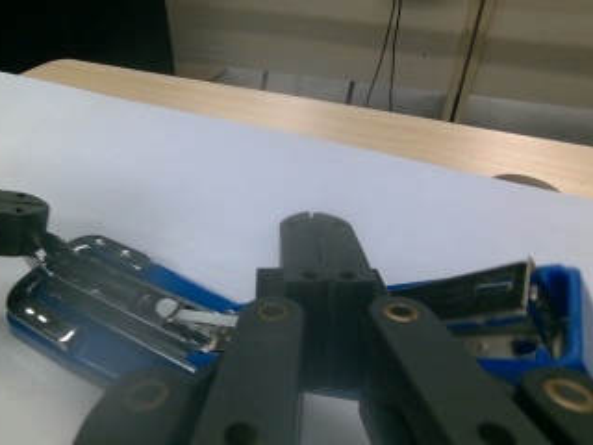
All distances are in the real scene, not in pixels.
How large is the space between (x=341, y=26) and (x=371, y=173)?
46.12 inches

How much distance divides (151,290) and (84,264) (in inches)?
1.48

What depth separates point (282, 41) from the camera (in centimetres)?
136.5

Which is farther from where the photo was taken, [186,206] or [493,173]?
[493,173]

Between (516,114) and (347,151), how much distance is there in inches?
48.43

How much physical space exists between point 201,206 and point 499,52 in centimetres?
125.0

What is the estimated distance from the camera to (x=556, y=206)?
231 mm

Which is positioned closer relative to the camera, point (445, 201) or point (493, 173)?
point (445, 201)

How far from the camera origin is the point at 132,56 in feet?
3.410

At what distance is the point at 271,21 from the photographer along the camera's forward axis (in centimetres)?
133.7

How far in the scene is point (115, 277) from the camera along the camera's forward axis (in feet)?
0.519

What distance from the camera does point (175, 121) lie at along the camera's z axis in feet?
1.041

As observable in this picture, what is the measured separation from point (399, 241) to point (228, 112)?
0.747 feet

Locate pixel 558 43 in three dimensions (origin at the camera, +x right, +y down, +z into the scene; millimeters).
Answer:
(711, -487, 1125)

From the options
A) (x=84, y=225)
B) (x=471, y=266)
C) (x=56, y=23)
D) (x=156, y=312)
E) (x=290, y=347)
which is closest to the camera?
(x=290, y=347)

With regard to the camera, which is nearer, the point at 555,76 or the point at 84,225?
the point at 84,225

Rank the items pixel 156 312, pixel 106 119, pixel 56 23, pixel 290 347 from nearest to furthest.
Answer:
pixel 290 347 < pixel 156 312 < pixel 106 119 < pixel 56 23

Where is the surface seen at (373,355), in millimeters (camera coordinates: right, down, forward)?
(12, 22, 66)

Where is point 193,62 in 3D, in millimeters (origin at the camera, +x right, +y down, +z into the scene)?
(-402, -625, 1544)

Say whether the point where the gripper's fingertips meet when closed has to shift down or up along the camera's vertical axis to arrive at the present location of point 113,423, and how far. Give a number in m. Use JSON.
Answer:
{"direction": "down", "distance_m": 0.018}

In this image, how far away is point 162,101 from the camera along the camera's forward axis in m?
0.392

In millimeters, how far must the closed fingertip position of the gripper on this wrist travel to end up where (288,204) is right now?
126

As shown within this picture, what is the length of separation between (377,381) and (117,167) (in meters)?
0.252

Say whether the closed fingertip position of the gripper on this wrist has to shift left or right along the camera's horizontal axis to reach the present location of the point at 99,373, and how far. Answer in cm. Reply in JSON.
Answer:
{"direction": "left", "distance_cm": 7.9}

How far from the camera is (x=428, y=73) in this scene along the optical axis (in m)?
1.296

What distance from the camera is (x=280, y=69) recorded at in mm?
1432

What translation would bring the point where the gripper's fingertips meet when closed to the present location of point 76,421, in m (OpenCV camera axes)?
(-0.085, 0.068, 0.033)
